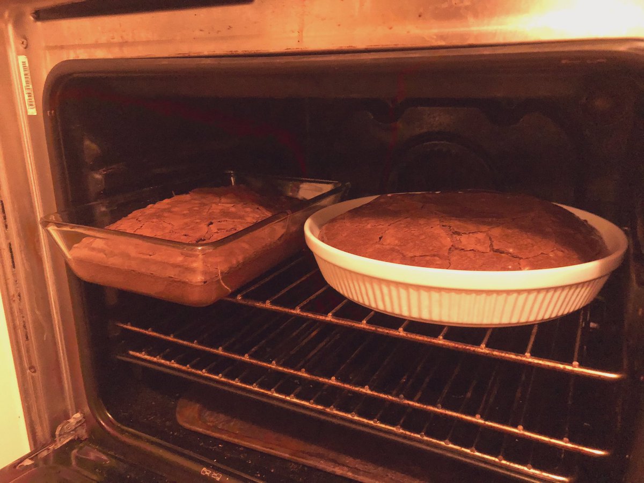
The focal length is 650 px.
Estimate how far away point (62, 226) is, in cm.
55.2
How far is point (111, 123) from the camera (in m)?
0.61
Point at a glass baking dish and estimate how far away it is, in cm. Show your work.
Pixel: (184, 258)
Edge pixels: (66, 256), (339, 199)
Size in pixels = sqrt((339 - 66)^2 + (256 - 199)^2) = 279 px
Actual size ≈ 23.9 cm
Depth = focal length * actual size / size in pixels = 650 * 23.9 / 279 = 55.7 cm
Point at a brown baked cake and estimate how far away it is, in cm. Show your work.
Pixel: (466, 232)
Edge pixels: (323, 226), (603, 241)
Size in pixels = sqrt((603 - 323)^2 + (241 - 226)^2) = 280 px
Actual size ≈ 22.4 cm
Depth = focal length * actual size / size in pixels = 650 * 22.4 / 280 = 52.0 cm
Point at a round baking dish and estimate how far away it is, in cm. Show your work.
Pixel: (463, 284)
Edge pixels: (322, 273), (600, 286)
Size in pixels = sqrt((600 - 322)^2 + (286 - 273)^2) = 278 px
Actual size ≈ 20.1 cm
Depth = focal length * actual size / size in pixels = 650 * 20.1 / 278 = 47.0 cm
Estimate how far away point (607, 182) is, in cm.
63.4
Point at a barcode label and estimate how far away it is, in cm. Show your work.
Pixel: (27, 86)
Edge pixels: (22, 55), (32, 115)
Size in pixels = sqrt((32 - 22)^2 + (115 - 55)^2) = 61 px
Actual size ≈ 5.2 cm
Depth = focal length * actual size / size in pixels = 650 * 5.2 / 61 = 55.4 cm
